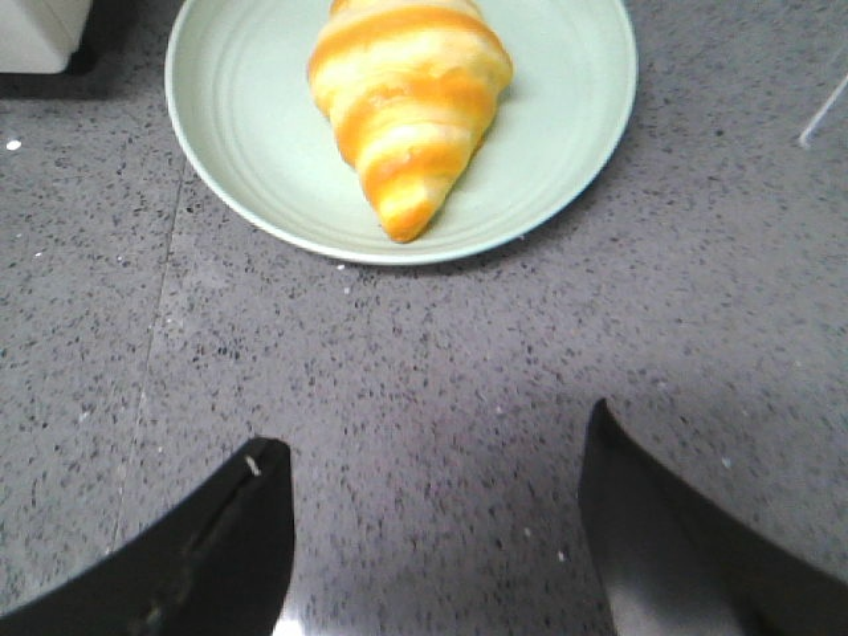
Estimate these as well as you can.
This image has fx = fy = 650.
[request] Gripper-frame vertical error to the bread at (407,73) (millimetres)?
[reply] Go 65 millimetres up.
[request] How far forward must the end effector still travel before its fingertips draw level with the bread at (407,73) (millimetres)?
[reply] 163 millimetres more.
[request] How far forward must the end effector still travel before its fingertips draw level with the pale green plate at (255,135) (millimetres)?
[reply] 196 millimetres more.
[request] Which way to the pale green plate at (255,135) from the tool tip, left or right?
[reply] Left for the pale green plate at (255,135).
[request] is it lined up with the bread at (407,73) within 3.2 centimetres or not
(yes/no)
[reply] no
